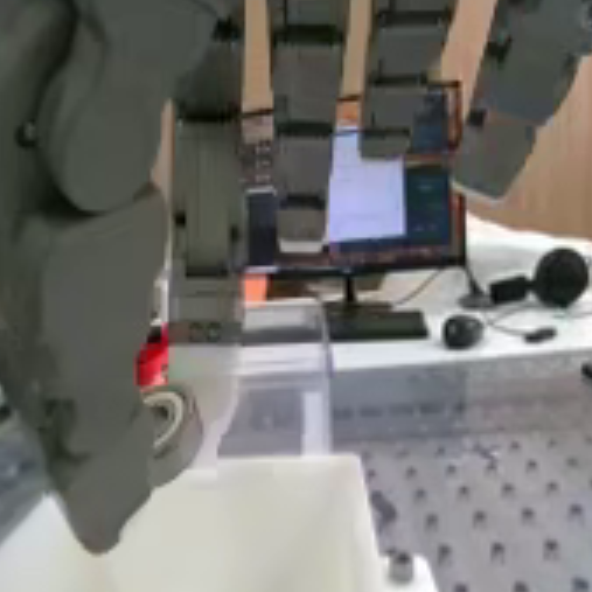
Compute the depth difference, pixel 359,1 minus pixel 555,516. I need it in millimetres. No need to be exact. Digits only. 2542
please estimate depth for pixel 359,288
I need it in millimetres. No need to be exact. Digits only. 1365
how far away is pixel 502,281 from the camera in this shot
I need it in millimetres. No need to be exact. Digits only. 1128
Along the viewing direction, how far away is pixel 387,299 in millimetres? No need to be exact. Digits only. 1307
Camera distance of pixel 331,201 in millimetres? No need to be exact. Digits only. 1136
How far apart, point to point, are pixel 359,288 and pixel 387,299 in millimetres? No need to be exact. Digits only. 92
How far into the scene is pixel 523,383, counting from the camera in millimetres? No need to be exact. Digits only. 425
